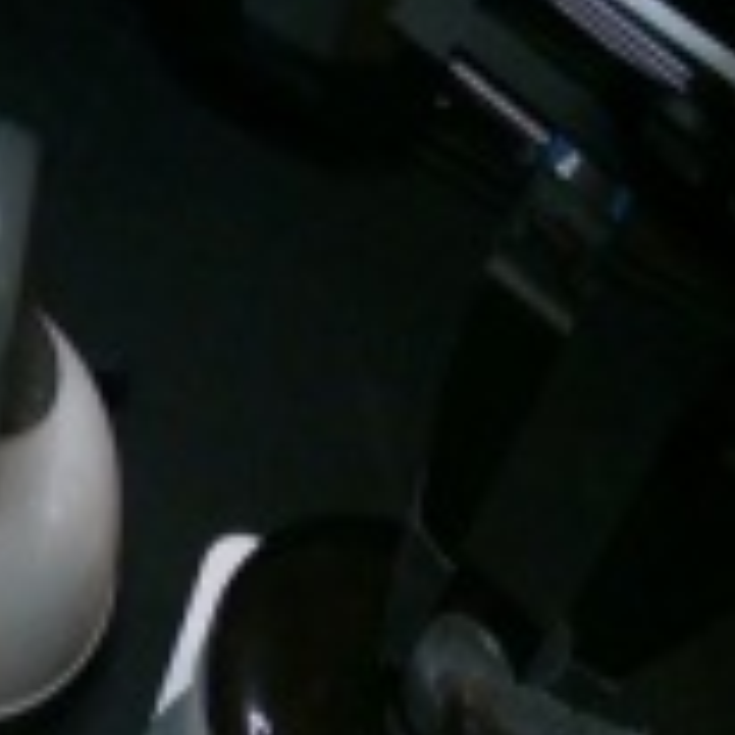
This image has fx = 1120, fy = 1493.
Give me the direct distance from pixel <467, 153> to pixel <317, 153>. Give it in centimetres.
10.0 centimetres
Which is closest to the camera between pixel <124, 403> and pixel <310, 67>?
Pixel <124, 403>.
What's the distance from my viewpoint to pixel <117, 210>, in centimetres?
Depth: 51.5 centimetres.
